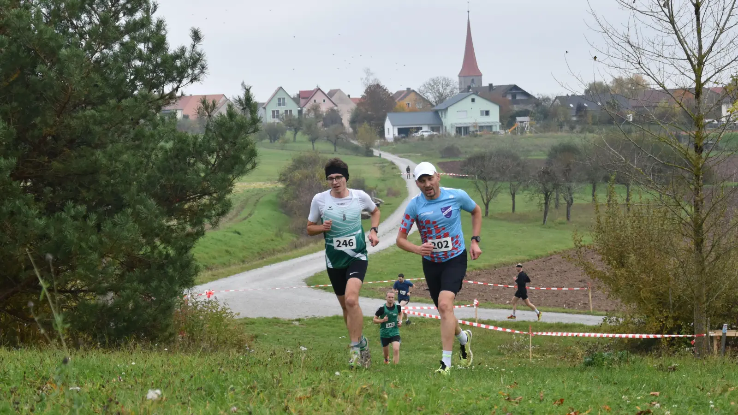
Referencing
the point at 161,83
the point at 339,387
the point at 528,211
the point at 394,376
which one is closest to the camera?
the point at 339,387

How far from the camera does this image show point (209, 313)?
1586 cm

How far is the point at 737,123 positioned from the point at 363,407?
9.31m

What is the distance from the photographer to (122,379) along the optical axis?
5.86 metres

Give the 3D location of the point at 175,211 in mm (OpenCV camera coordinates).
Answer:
(-3480, 71, 13664)

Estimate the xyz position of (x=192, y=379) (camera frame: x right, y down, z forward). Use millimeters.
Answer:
(-1355, 1320, 5820)

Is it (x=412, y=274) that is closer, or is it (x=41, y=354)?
(x=41, y=354)

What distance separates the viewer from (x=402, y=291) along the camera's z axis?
821 inches

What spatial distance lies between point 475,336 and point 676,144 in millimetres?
9094

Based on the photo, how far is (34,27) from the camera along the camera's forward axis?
36.9 feet

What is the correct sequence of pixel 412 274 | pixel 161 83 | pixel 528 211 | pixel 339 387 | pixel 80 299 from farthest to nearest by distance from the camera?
pixel 528 211
pixel 412 274
pixel 161 83
pixel 80 299
pixel 339 387

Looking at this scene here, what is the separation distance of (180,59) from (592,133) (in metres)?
8.26

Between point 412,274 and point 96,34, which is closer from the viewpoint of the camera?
point 96,34

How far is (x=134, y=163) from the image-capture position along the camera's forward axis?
11.9 meters

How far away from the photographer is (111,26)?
503 inches

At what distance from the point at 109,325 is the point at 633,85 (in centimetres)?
920

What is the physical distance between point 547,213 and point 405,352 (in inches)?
1768

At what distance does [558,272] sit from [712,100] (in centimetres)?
2421

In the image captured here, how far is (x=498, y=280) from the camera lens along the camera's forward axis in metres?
33.2

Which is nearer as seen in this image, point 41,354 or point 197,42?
point 41,354

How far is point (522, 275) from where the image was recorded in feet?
77.0

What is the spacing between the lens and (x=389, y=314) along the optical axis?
40.6 ft

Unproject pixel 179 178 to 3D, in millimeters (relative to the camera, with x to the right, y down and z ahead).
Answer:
(-3346, -516, 13359)
